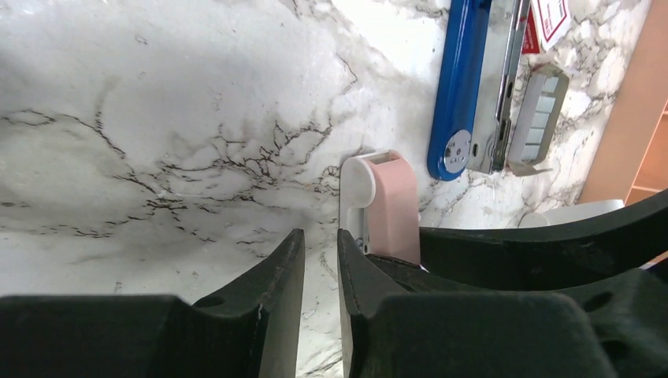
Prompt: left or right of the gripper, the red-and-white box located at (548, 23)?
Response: Easy: right.

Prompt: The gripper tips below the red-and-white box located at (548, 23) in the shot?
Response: Yes.

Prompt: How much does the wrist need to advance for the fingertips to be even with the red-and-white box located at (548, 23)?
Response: Roughly 0.143 m ahead of the tips.

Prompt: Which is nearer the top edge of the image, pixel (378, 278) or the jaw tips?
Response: The jaw tips are closer to the top edge than pixel (378, 278).

